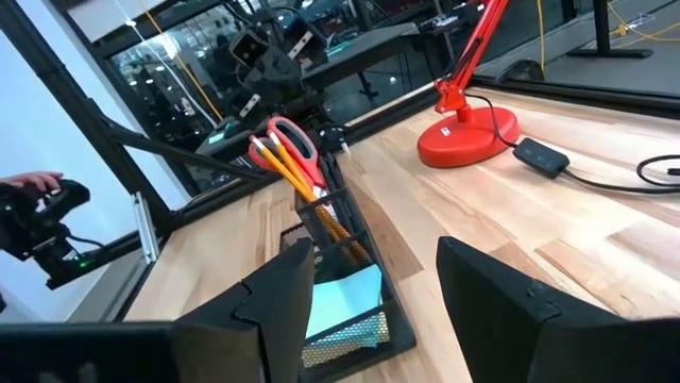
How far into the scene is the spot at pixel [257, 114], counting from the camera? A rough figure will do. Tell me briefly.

The distance between the lens and the spot at pixel [257, 114] is 58 cm.

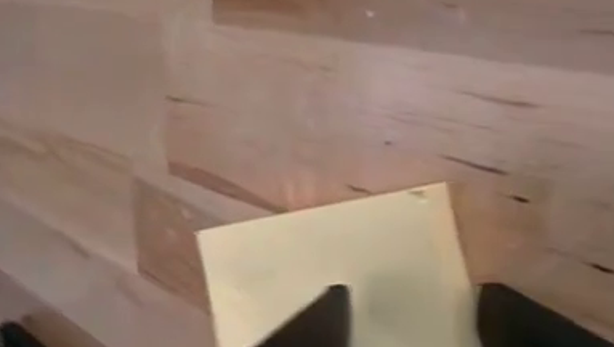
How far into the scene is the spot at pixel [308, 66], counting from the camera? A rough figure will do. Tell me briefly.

The distance between the lens and the spot at pixel [308, 66] is 10 cm.

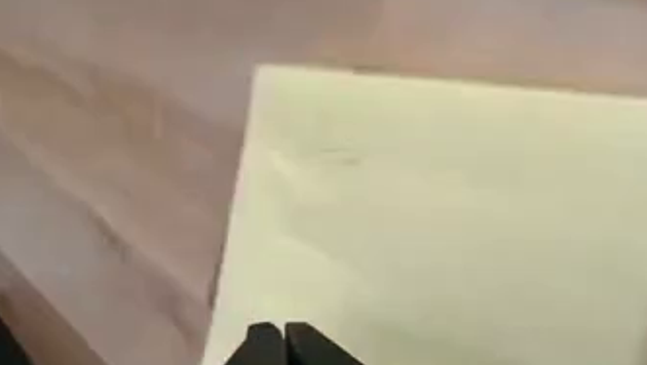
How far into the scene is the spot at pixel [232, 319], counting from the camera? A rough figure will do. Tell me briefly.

The distance between the lens and the spot at pixel [232, 319] is 16 cm.

